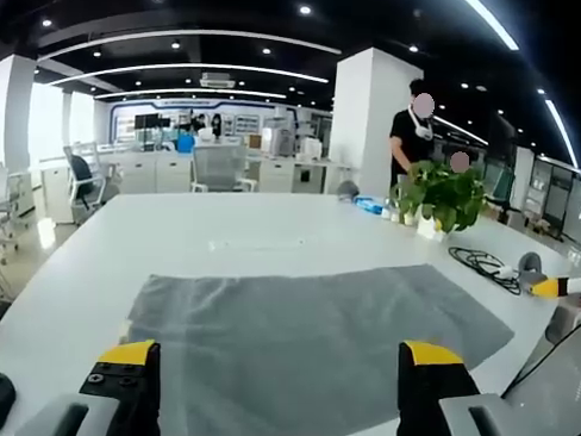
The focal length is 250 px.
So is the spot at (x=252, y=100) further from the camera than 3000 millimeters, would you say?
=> Yes.
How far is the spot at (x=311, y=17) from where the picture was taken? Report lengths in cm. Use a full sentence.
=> The distance from the camera to the spot at (x=311, y=17) is 278.8 centimeters.
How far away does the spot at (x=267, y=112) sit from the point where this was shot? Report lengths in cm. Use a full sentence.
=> Seen from the camera, the spot at (x=267, y=112) lies at a depth of 610.5 centimeters.
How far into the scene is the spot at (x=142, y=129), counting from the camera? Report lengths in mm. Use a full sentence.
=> The distance from the camera to the spot at (x=142, y=129) is 5157 millimeters.
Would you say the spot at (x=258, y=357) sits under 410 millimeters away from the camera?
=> Yes.
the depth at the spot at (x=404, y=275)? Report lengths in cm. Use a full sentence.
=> The distance from the camera to the spot at (x=404, y=275) is 55.8 centimeters.
